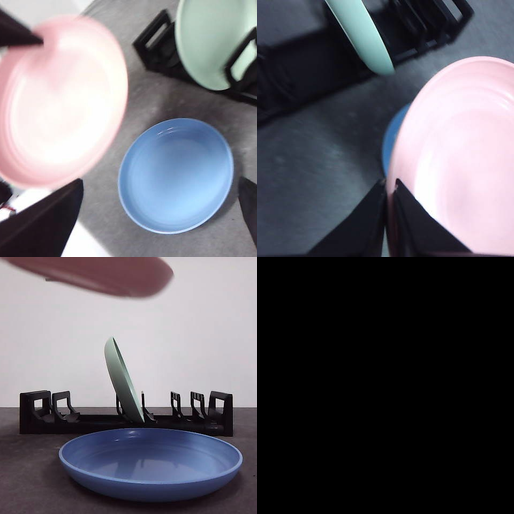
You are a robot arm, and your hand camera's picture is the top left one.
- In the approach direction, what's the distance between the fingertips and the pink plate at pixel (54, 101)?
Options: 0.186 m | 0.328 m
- 0.186 m
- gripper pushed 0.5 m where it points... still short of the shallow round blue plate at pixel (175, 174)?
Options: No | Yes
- No
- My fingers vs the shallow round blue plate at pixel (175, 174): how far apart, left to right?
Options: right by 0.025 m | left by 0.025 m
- right by 0.025 m
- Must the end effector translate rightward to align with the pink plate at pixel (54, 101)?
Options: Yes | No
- No
